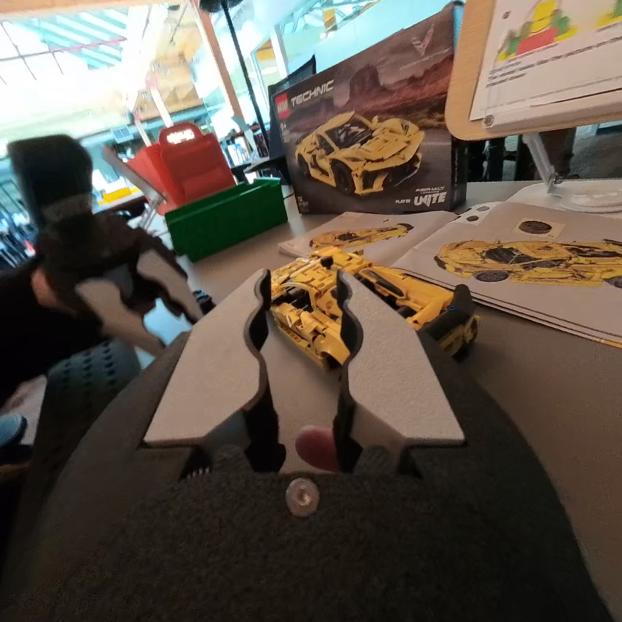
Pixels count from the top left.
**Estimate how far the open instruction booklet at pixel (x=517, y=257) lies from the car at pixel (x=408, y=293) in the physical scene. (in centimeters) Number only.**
16.8

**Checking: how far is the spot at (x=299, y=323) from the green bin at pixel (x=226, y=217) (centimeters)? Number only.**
47.1

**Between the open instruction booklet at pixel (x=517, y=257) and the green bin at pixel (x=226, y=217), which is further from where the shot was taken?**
green bin

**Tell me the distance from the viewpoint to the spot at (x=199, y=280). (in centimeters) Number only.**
55.7

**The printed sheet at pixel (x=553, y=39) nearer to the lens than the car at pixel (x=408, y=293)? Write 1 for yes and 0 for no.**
0

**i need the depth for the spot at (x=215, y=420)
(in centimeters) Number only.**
6.7

